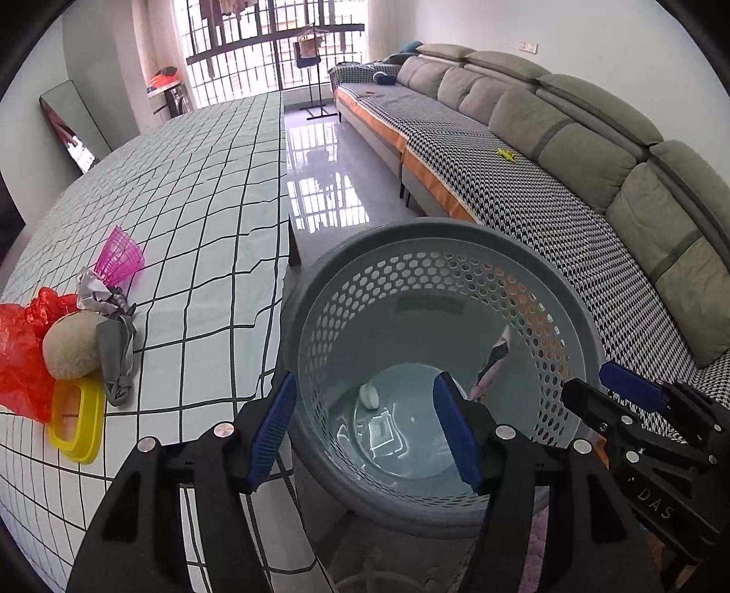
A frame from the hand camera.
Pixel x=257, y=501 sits 103 millimeters from the camera.
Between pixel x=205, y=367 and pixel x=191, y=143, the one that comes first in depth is pixel x=205, y=367.
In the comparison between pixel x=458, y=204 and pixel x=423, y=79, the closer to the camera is pixel x=458, y=204.
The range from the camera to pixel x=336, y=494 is 127 millimeters.
